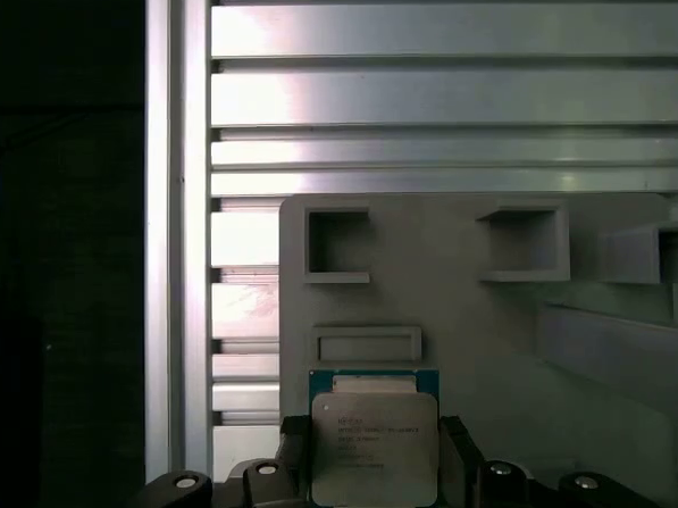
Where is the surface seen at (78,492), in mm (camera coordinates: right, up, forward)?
(-613, -563, 1063)

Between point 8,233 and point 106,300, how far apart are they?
28.9 cm

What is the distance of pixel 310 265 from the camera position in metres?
0.210

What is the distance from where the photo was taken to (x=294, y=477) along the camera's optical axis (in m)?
0.117

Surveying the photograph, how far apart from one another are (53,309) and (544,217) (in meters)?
1.164

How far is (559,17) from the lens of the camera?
0.256 metres

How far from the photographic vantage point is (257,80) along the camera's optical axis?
0.257 meters

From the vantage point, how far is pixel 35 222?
3.545 ft

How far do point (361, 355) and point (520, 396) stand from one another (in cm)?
9.1

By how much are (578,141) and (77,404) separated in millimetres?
1184

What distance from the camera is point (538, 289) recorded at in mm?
245

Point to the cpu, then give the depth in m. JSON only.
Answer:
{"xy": [373, 449], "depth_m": 0.148}

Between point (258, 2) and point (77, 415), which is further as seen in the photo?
point (77, 415)

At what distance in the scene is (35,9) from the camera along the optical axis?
110.0 centimetres

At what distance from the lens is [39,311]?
1.073 m

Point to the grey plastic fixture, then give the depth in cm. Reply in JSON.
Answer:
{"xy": [496, 349], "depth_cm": 24.5}

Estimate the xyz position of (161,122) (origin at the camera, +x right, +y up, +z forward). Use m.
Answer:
(-0.100, 0.075, 0.255)

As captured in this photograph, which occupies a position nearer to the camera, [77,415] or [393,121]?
[393,121]

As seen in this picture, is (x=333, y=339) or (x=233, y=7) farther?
(x=233, y=7)
